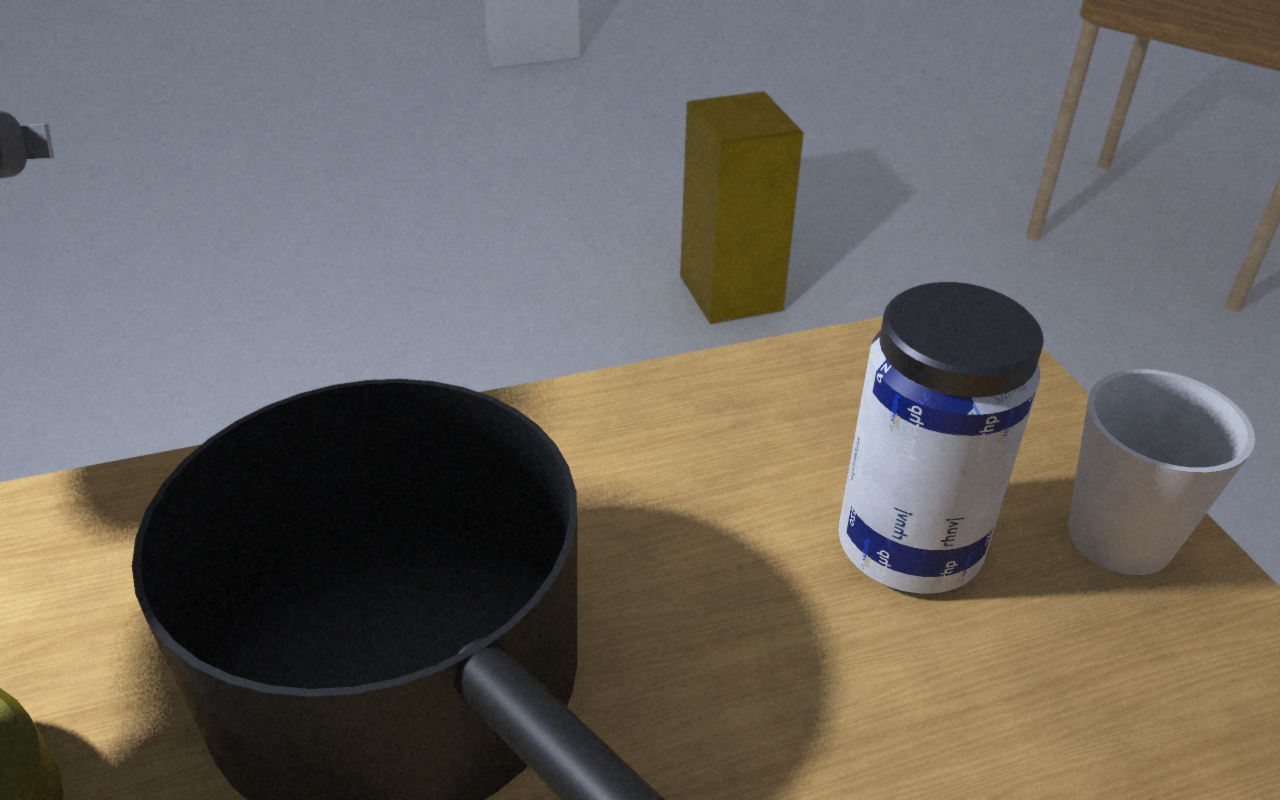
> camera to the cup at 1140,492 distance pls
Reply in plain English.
Somewhere near 1.6ft.
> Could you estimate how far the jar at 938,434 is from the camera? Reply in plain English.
The depth is 1.5ft.
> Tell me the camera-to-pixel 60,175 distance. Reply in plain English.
It's roughly 7.6ft from the lens.
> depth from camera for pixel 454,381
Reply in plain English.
Maybe 5.9ft.
